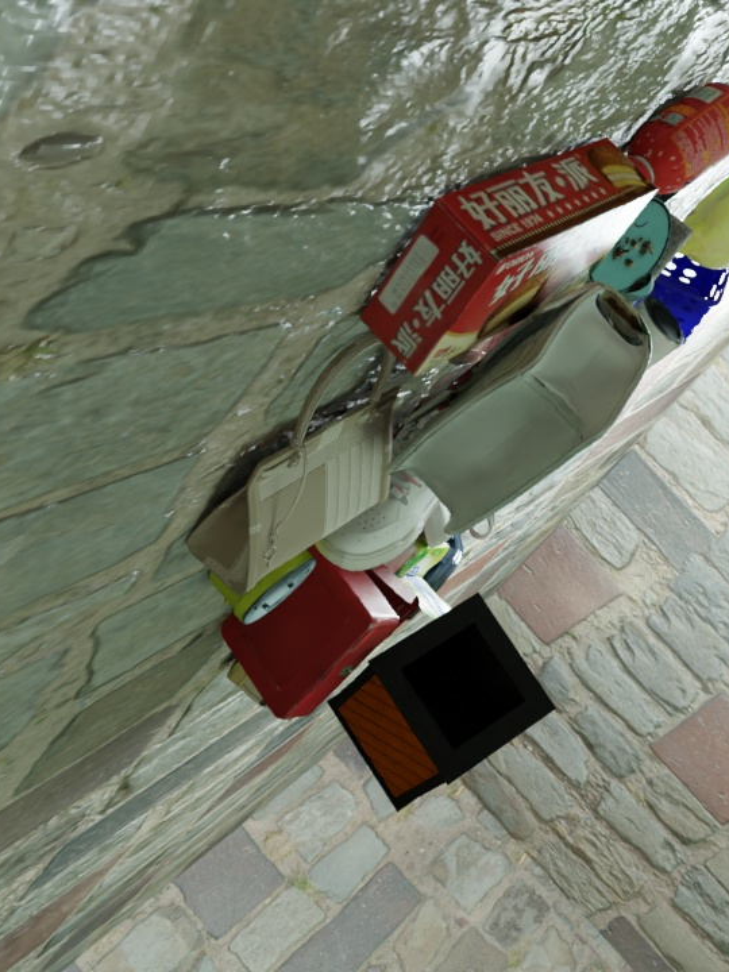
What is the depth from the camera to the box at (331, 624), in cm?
123.1
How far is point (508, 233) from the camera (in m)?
0.841
